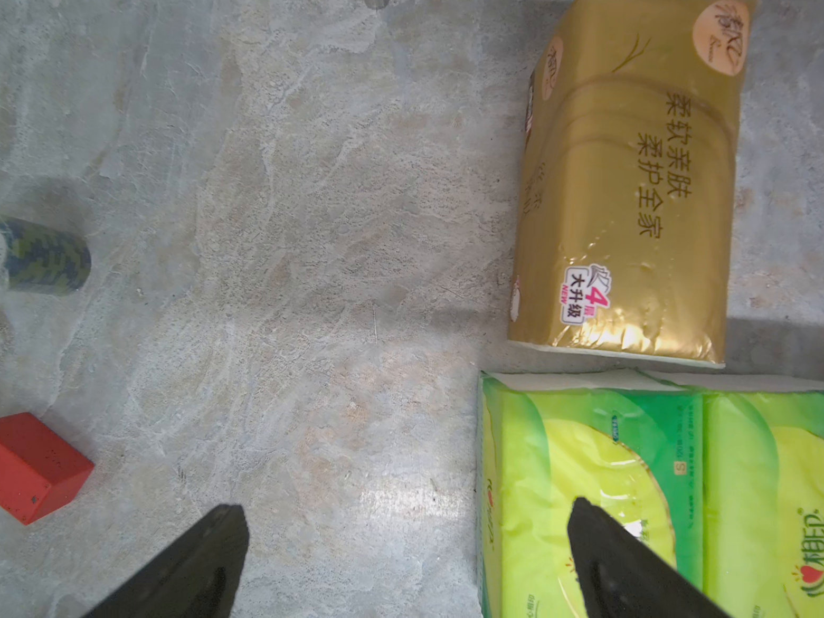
Would you say the gold-brown tissue pack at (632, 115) is left or right of the gripper?
right

Estimate the left/right move needed to align the gripper with the small camouflage-patterned roll. I need it in centimeters. Round it. Digits only. Use signs: + is right.
-21

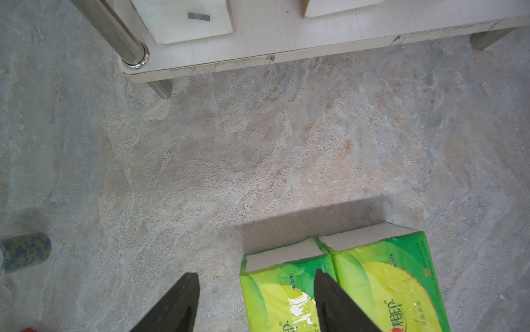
Would you say the metal leg at (479, 40) is left or right of the gripper?
right

